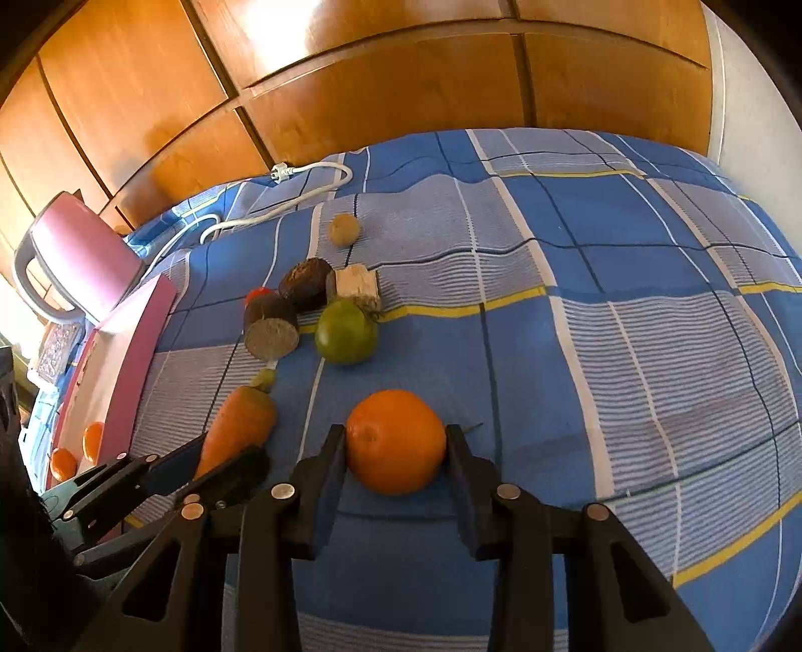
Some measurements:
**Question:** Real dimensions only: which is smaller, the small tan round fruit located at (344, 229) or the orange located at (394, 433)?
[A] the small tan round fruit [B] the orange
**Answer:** A

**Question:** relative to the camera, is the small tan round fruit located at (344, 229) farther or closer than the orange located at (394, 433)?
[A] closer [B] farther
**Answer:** B

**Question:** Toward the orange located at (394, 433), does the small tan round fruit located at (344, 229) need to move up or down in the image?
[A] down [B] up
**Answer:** A

